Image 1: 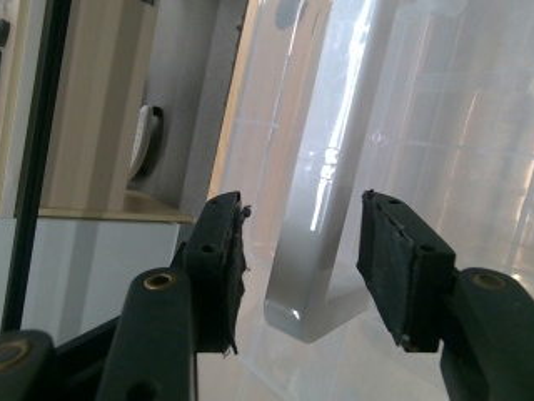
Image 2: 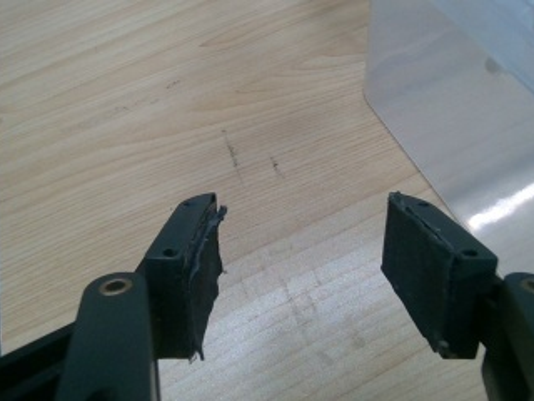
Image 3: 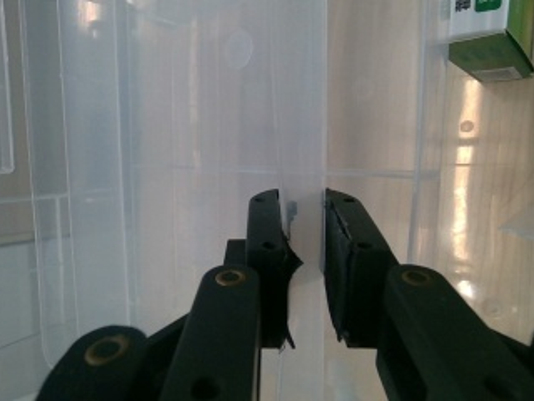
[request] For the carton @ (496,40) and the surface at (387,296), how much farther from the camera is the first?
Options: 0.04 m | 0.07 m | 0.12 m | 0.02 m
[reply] 0.07 m
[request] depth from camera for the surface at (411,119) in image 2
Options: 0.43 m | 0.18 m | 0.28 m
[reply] 0.18 m
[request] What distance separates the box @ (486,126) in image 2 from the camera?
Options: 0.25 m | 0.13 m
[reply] 0.13 m
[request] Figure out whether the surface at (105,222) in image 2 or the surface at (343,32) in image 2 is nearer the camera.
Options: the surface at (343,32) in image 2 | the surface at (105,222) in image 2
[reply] the surface at (105,222) in image 2
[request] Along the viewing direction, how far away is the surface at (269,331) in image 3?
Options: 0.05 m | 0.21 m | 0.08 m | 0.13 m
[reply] 0.08 m
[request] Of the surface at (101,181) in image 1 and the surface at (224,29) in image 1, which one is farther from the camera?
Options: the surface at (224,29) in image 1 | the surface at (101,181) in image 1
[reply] the surface at (224,29) in image 1
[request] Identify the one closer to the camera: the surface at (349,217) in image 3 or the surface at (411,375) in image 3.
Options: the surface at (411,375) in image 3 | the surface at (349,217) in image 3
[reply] the surface at (411,375) in image 3
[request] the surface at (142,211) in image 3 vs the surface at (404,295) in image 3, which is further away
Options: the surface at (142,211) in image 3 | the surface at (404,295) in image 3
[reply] the surface at (142,211) in image 3
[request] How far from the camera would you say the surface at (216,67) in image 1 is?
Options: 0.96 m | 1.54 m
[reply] 1.54 m
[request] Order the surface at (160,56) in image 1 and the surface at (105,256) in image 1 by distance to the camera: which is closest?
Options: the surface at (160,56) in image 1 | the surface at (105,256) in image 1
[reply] the surface at (105,256) in image 1
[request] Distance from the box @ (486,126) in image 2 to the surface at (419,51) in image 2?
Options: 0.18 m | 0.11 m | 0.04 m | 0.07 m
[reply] 0.04 m
